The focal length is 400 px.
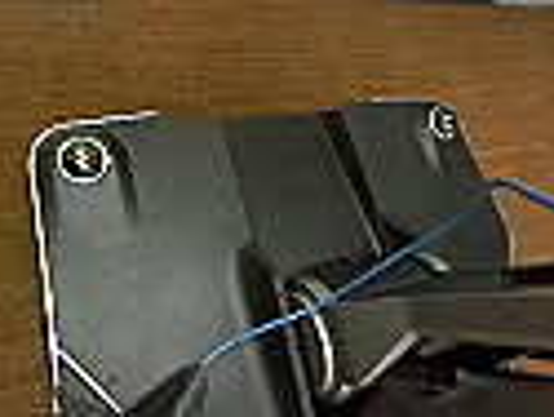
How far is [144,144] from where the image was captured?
1.547 feet

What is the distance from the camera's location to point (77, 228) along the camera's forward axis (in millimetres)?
416

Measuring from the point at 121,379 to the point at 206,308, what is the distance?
0.105 m

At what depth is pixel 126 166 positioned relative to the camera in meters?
0.454

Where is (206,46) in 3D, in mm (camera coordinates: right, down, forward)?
(-139, -317, 783)

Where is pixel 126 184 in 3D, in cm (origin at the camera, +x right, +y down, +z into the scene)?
(-17.0, -2.8, 44.8)

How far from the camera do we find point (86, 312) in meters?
0.396

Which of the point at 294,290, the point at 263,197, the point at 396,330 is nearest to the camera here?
the point at 396,330

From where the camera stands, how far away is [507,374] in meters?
0.318

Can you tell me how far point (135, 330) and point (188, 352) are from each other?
59 mm

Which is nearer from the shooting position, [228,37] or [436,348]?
[436,348]

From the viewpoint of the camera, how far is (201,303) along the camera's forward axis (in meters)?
0.431

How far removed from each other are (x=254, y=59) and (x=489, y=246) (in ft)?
1.736

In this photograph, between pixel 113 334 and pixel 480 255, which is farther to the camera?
pixel 480 255

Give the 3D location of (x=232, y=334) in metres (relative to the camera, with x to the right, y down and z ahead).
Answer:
(-0.047, 0.133, 0.424)

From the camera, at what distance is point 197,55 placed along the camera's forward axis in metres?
0.771

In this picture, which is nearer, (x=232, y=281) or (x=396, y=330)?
(x=396, y=330)

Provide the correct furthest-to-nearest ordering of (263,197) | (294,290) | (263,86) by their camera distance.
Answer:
(263,86) → (263,197) → (294,290)

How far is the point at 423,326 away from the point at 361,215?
278 mm

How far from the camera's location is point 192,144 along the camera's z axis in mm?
495

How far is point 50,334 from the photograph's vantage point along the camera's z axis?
0.377 metres

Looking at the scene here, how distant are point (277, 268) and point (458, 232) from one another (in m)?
0.289

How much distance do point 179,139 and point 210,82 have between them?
25.2 cm
